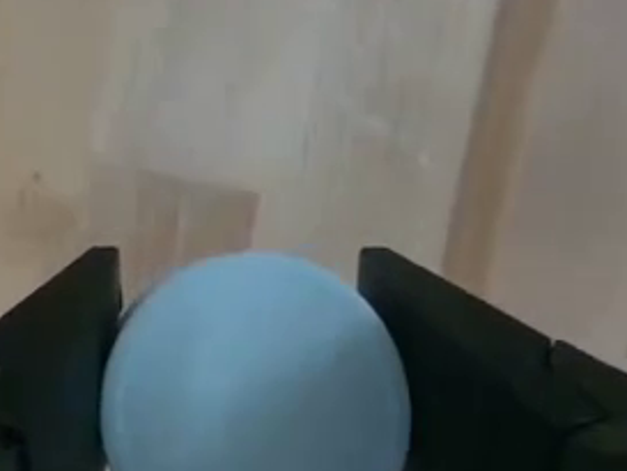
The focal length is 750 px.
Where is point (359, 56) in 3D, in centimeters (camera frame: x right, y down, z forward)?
(1.0, -4.1, 17.4)

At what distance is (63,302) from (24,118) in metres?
0.11

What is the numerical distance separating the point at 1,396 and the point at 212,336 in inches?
1.07

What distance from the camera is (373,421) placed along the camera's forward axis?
0.09 m

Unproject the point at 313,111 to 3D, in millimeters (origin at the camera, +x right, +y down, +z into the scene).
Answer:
(-1, -29, 176)

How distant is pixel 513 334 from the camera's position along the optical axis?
84mm

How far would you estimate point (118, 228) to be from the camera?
18.0 cm

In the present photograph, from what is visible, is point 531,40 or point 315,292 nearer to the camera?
point 315,292

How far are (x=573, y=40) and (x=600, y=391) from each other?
0.12m

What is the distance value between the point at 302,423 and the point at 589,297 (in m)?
0.11

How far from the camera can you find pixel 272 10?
6.79 inches

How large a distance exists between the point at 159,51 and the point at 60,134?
0.03 meters

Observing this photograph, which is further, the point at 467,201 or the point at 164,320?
the point at 467,201

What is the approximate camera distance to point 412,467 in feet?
0.31

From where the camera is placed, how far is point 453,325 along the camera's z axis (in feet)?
0.28

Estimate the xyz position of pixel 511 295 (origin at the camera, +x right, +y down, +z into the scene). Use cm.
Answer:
(4.3, 1.3, 18.1)

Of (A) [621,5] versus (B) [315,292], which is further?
(A) [621,5]

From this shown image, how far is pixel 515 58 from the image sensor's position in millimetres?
174

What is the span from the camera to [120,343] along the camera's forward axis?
0.273 feet

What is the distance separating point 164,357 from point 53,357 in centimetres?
1.6

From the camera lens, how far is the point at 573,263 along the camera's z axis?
0.590ft
